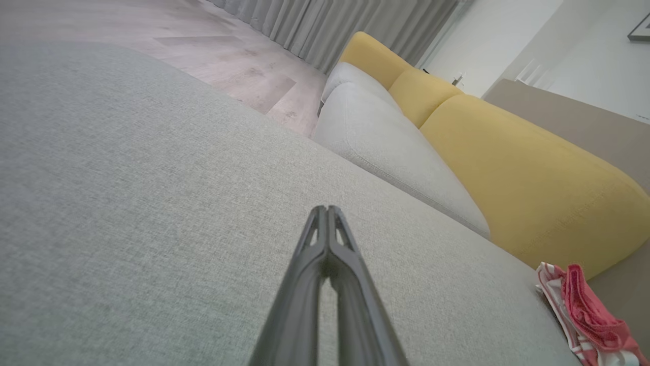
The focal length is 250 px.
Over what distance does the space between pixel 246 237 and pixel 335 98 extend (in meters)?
1.113

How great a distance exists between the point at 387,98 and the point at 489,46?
3.181 ft

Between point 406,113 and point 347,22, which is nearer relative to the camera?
point 406,113

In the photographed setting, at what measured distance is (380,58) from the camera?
2.518 meters

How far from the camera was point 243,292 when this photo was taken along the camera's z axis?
151 mm

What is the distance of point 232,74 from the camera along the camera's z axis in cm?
151.4

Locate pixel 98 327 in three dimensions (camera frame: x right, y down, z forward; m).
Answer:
(-0.102, 0.060, 0.106)

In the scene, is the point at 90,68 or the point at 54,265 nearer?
the point at 54,265

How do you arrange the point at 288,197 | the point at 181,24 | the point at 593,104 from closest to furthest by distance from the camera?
the point at 288,197 → the point at 593,104 → the point at 181,24

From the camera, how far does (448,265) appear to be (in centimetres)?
30.3

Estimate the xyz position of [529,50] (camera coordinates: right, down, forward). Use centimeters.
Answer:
(131.8, -92.2, 152.3)

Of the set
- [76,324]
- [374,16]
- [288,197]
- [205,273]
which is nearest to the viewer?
[76,324]

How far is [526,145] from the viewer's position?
84.8cm

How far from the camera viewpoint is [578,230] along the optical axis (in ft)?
2.066

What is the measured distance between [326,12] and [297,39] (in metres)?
0.480

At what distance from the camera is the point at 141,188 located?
0.547 feet

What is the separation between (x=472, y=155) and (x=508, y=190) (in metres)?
0.289

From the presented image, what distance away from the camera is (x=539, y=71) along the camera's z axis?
5.023 ft

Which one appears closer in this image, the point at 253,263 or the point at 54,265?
the point at 54,265

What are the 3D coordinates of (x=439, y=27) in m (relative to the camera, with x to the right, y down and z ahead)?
(1.468, -2.121, 3.085)

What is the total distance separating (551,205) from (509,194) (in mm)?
135

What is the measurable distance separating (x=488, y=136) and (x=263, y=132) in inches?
41.63

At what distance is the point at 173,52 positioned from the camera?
1301 millimetres
